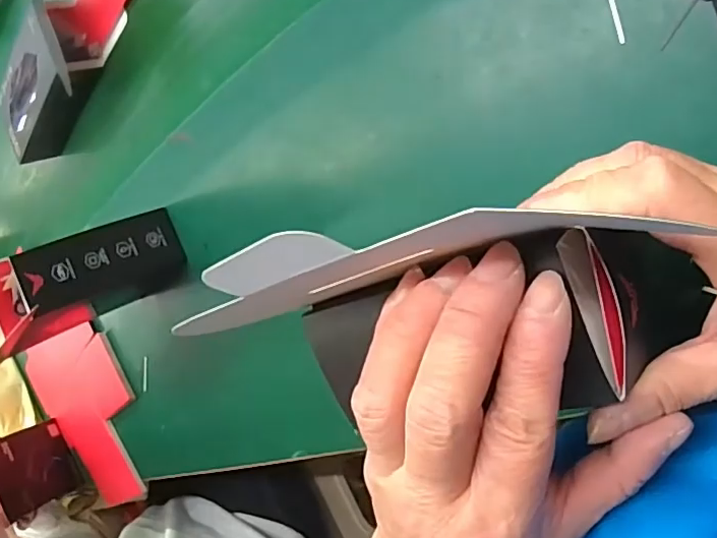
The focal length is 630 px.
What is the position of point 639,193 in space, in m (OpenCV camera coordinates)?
(0.071, -0.022, 0.149)

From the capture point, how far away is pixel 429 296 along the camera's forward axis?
0.164 metres

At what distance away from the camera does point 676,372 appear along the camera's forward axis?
16.8 cm

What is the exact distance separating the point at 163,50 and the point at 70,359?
1.388 feet

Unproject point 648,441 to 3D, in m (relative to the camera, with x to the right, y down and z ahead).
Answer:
(0.088, 0.049, 0.169)

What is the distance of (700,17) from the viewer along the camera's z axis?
249mm

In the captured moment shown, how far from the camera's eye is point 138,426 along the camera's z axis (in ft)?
2.261

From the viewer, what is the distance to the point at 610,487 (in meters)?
0.173

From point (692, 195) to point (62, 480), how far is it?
885mm

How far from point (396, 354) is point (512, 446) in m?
0.039

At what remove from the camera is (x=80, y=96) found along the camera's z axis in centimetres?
62.3

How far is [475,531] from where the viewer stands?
158mm

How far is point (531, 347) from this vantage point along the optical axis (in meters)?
0.151

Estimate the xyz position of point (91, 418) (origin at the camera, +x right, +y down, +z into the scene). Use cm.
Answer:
(-35.2, 18.2, 74.6)

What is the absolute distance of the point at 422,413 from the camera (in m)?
0.152
